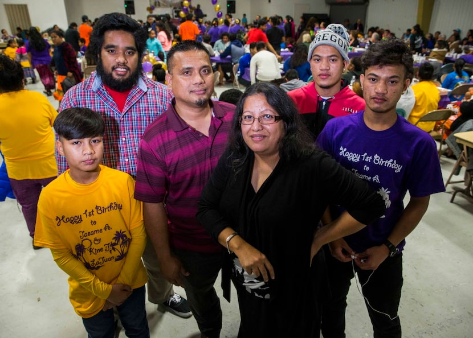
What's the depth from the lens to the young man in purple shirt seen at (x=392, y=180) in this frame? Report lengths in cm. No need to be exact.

164cm

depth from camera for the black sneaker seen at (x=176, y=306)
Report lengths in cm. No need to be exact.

244cm

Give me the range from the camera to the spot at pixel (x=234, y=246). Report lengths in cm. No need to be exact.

149cm

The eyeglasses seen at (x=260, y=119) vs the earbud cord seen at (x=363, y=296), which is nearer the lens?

The eyeglasses

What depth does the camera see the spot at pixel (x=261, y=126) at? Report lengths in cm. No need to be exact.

146cm

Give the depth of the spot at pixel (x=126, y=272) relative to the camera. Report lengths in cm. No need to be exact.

184cm

